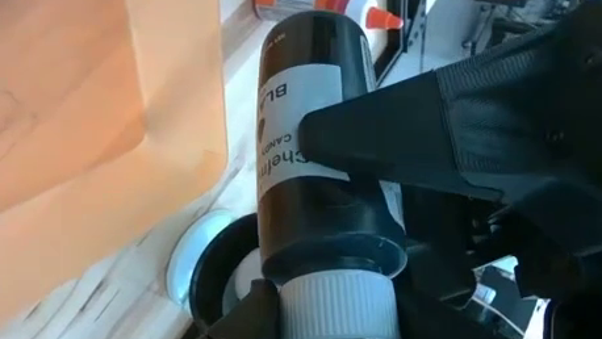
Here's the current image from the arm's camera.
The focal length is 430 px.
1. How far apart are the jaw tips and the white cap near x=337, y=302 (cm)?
2.0 cm
